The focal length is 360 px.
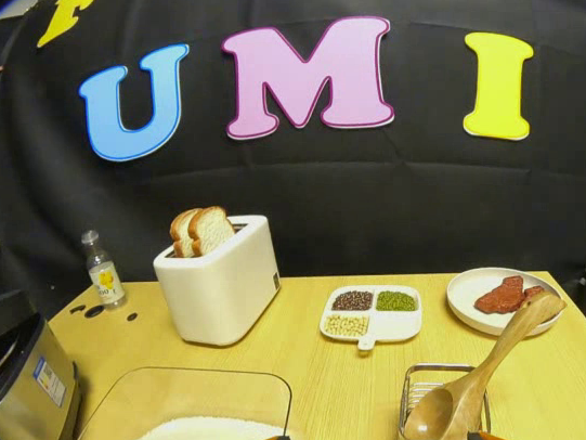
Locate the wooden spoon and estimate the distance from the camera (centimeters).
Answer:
(478,378), 23.1 centimeters

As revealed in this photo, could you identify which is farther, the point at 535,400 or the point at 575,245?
the point at 575,245

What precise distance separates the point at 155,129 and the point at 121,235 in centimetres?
31.6

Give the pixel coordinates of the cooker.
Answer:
(5, 396)

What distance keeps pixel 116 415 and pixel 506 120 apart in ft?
3.00

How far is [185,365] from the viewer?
48.2 centimetres

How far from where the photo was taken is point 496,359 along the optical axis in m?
0.23

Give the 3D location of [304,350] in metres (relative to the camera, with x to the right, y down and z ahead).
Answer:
(0.012, 0.214, 0.477)

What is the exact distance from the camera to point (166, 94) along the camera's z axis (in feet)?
2.40

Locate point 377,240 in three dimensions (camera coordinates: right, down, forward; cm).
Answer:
(19.1, 5.0, 77.3)

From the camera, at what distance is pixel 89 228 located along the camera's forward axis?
85.3cm

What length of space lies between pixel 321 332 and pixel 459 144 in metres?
0.53

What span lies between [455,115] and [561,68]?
1.115 ft

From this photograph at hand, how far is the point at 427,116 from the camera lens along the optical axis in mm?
683

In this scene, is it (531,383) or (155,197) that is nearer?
(531,383)

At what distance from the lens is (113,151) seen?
77.9 cm

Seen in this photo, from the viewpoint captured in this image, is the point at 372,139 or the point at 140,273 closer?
the point at 372,139

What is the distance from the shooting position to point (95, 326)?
0.66 metres

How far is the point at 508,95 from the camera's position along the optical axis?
0.64 meters
